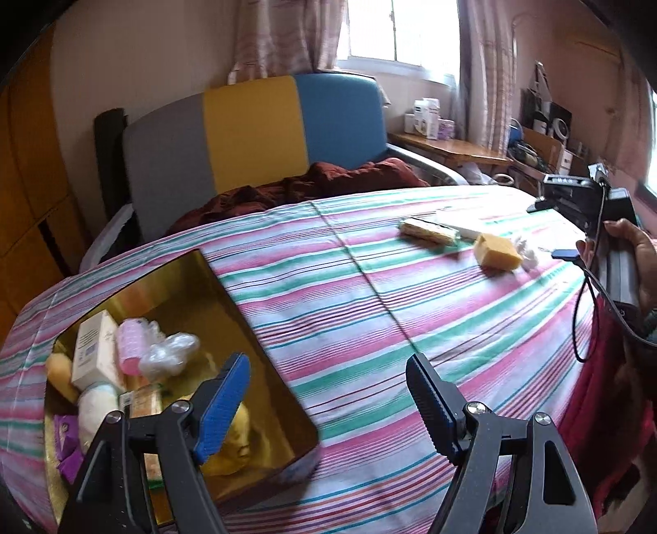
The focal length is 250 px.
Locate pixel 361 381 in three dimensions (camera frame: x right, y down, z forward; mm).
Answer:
(30, 82, 209)

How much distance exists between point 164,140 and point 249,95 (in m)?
0.380

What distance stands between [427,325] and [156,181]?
1045mm

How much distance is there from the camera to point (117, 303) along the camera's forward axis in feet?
0.813

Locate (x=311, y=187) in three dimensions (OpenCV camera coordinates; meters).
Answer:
(-0.052, -0.324, 0.768)

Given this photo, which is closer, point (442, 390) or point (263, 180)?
point (442, 390)

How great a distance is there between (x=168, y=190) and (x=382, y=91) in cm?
104.4

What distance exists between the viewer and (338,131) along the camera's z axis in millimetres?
892

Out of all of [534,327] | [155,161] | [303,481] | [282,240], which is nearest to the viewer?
[303,481]

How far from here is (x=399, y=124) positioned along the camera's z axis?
4.022ft

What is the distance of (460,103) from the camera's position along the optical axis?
44.51 inches

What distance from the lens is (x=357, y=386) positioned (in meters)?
0.206

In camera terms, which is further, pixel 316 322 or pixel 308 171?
pixel 308 171

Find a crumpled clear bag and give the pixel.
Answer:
(168, 353)

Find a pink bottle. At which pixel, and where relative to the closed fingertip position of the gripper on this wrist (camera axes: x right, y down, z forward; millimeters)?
[132,349], offset (-209, 32, 74)

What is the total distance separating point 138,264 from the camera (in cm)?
38.1

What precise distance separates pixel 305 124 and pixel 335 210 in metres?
0.634

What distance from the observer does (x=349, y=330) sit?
0.253 m

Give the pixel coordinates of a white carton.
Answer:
(97,351)

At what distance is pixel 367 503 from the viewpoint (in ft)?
0.430
